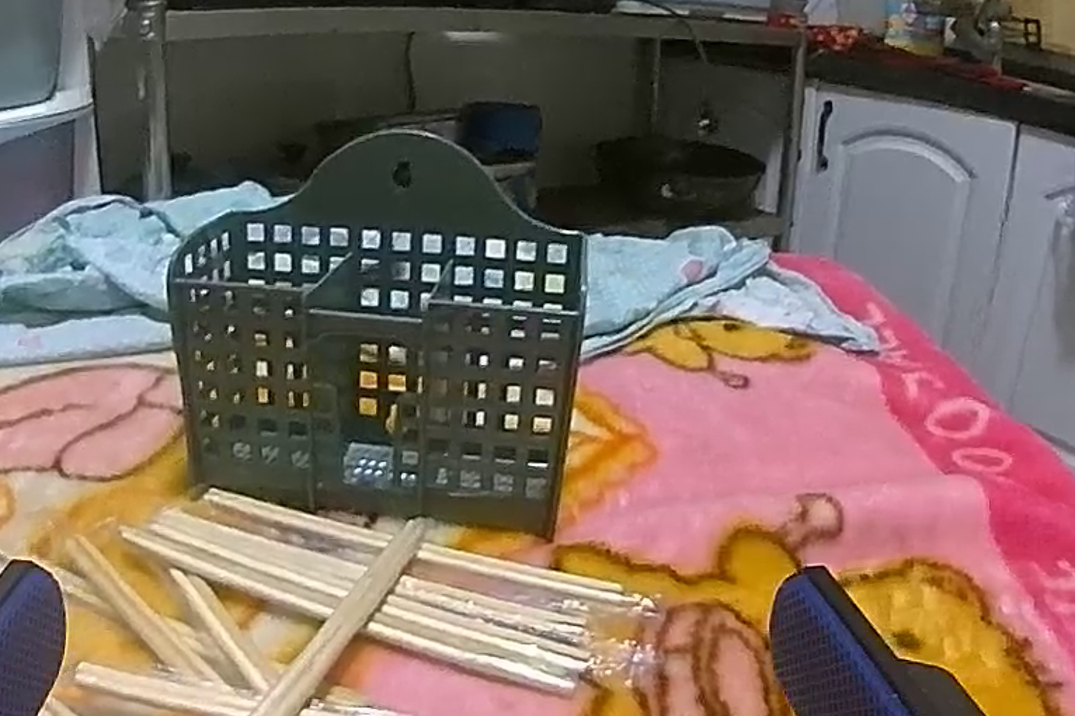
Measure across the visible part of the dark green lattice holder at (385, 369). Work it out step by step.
True span: about 17.1 cm
Edge pixels: (176, 301), (579, 344)
Span in pixels = sqrt((579 - 176)^2 + (344 - 301)^2) = 405 px
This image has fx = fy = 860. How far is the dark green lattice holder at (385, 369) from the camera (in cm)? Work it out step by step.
Distance from the camera = focal length * true span / span in pixels = 860 * 17.1 / 405 = 36.3 cm
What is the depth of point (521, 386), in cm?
34.9
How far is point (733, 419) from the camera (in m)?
0.475
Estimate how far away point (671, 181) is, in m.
1.417
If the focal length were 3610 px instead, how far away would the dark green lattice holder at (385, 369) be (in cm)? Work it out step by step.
Distance from the camera = focal length * true span / span in pixels = 3610 * 17.1 / 405 = 152.4 cm
